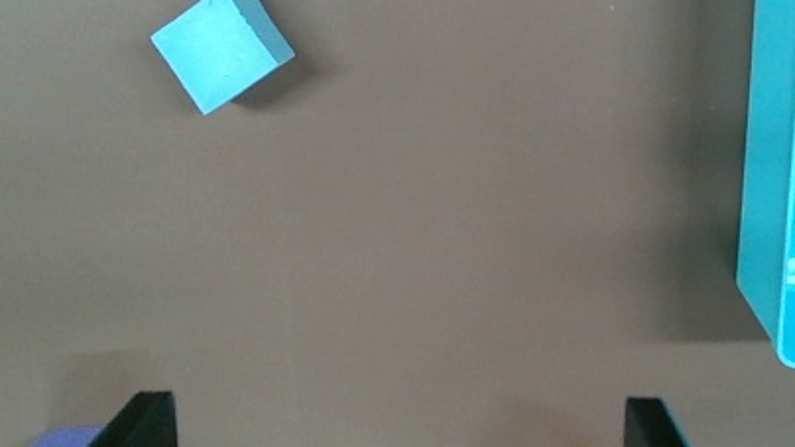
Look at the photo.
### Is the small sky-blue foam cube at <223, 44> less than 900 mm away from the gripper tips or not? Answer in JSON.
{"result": true}

